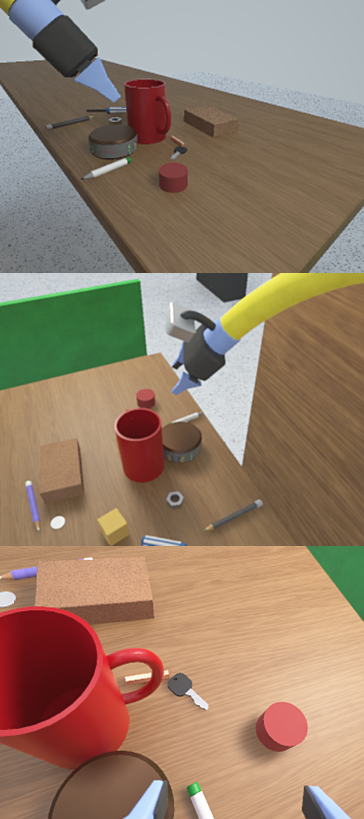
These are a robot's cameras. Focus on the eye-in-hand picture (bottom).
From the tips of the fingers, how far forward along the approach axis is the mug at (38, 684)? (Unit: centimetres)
Close to 9.6 centimetres.
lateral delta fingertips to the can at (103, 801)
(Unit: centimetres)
Looks like 8.6 centimetres to the left.
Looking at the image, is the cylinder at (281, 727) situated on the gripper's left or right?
That's right.
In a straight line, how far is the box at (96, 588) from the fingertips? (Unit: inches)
Looks like 9.7 inches.
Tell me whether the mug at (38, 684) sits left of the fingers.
yes
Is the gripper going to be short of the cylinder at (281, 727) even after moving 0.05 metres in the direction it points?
yes
